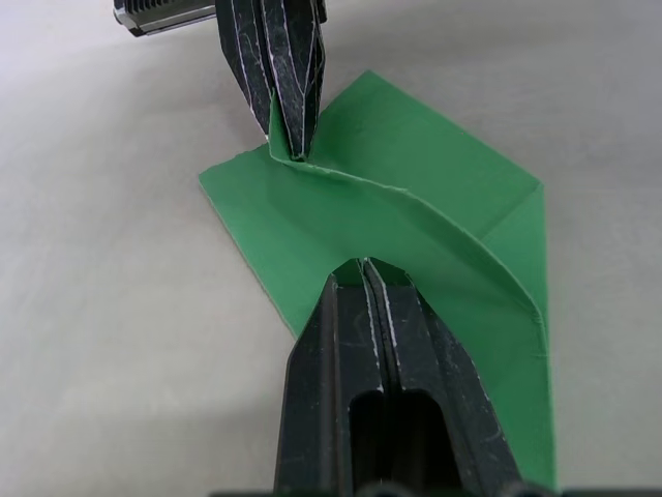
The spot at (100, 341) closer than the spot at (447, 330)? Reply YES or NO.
NO
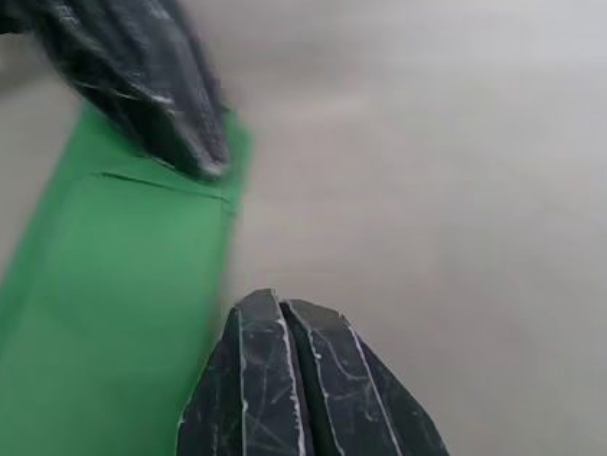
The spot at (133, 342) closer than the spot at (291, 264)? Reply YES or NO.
YES
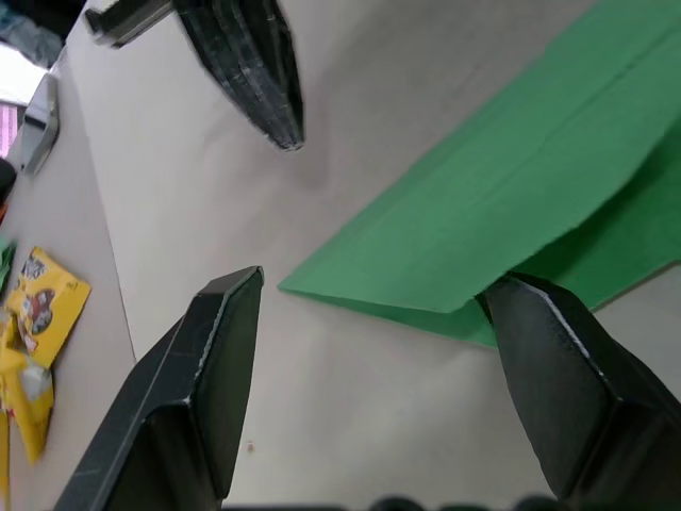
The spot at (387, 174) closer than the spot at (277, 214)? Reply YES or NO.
YES
